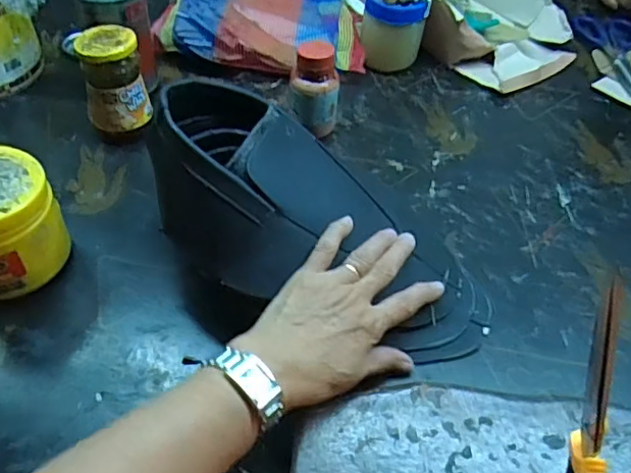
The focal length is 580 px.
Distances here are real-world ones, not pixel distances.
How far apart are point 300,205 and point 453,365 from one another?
172 mm

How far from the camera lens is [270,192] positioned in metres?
0.43

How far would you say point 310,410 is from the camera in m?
0.41

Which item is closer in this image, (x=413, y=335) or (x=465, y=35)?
(x=413, y=335)

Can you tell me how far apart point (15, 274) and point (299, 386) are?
0.25 metres

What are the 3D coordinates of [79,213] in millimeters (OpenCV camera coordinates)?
(-224, -22, 544)

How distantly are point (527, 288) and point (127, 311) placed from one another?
342 mm

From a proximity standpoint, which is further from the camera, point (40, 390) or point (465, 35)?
point (465, 35)

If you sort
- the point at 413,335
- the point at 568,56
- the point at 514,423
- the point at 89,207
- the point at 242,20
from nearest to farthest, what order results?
the point at 514,423, the point at 413,335, the point at 89,207, the point at 242,20, the point at 568,56

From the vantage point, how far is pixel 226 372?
34.2cm

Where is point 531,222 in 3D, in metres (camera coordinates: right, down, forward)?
(0.209, -0.013, 0.572)

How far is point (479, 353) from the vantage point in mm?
466

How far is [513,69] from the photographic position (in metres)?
0.73

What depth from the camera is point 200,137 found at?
1.535 feet

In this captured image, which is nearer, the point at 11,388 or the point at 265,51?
the point at 11,388

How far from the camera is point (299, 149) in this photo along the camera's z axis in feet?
1.51

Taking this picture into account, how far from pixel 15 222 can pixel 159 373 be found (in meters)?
0.15

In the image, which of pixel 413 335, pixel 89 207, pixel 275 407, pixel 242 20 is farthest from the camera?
pixel 242 20

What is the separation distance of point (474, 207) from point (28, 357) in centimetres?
42.3

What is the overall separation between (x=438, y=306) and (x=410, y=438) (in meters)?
0.12

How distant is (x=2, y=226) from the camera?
418mm

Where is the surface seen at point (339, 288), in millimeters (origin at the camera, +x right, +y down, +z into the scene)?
(17, 37, 412)

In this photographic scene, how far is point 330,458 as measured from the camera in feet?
1.25
